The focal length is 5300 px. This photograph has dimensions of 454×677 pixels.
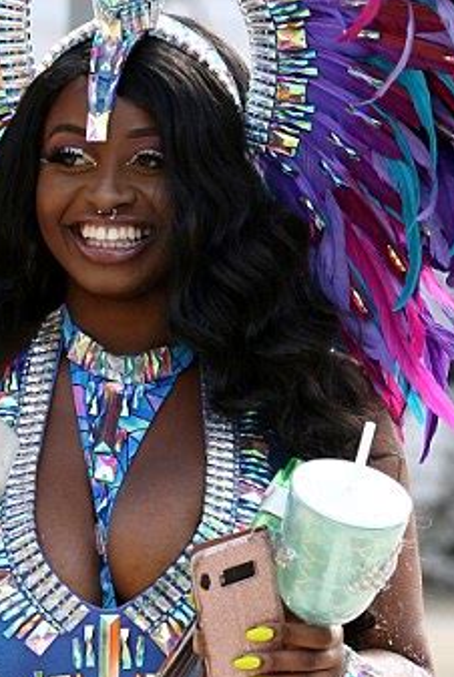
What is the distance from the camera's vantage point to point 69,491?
608 cm

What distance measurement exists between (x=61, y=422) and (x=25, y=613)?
386mm

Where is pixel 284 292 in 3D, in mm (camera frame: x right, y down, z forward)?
(68, -55, 6260)

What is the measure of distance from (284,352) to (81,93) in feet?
1.26

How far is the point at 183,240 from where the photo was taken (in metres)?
6.05

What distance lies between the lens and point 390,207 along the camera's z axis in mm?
6542

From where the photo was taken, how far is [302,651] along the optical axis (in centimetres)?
557

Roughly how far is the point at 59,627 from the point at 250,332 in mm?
507

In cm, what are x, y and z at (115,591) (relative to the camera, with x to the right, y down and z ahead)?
(-12, 28, 591)

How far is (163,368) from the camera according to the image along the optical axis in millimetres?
6224

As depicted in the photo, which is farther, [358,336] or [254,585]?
[358,336]

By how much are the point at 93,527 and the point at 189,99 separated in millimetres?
521

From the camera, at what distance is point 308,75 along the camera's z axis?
21.3 ft

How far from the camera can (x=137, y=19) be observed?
6263 mm

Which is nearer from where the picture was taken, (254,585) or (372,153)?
(254,585)

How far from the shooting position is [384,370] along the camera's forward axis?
21.6 ft

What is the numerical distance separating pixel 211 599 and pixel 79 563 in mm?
497

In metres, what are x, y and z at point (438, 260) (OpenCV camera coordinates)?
(0.26, -0.10, 6.47)

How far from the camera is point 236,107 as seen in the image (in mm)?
6275

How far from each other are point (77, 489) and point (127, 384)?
7.0 inches
